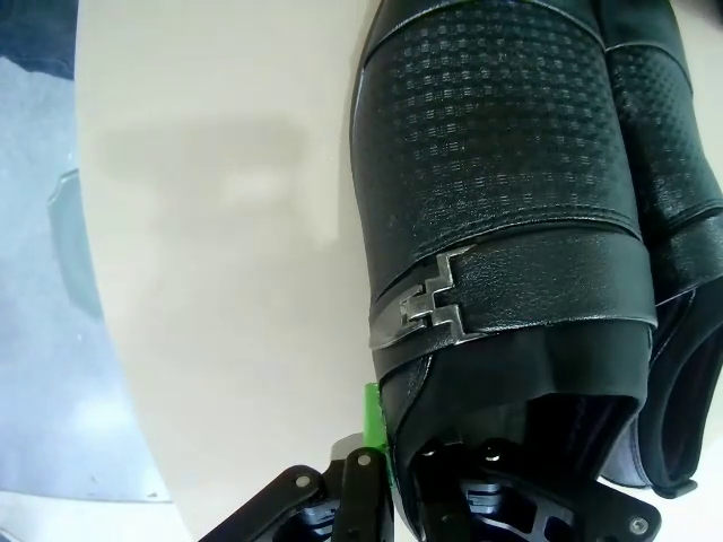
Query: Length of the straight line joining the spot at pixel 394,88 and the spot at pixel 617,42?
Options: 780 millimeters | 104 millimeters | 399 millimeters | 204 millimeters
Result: 104 millimeters
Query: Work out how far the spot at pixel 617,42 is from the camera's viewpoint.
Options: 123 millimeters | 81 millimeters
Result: 123 millimeters
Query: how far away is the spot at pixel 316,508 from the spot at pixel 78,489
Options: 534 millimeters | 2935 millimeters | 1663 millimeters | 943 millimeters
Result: 1663 millimeters
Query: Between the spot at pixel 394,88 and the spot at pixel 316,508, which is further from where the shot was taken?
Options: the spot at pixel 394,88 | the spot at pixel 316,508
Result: the spot at pixel 394,88
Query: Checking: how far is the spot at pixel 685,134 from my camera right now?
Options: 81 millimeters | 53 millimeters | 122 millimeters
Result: 122 millimeters
